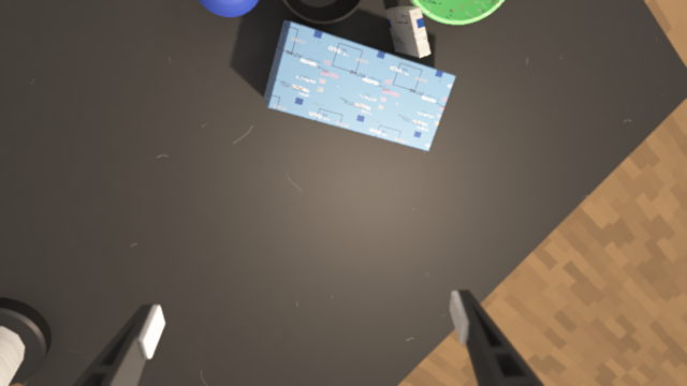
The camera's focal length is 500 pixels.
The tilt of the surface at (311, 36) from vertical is 90 degrees.
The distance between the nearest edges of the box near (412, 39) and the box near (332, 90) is 0.5 cm.
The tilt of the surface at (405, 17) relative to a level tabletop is 90 degrees.
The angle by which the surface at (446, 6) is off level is 44 degrees.
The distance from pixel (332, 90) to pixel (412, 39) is 7.9 cm.
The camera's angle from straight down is 24 degrees.
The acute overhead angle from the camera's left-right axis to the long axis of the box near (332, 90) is 18 degrees.
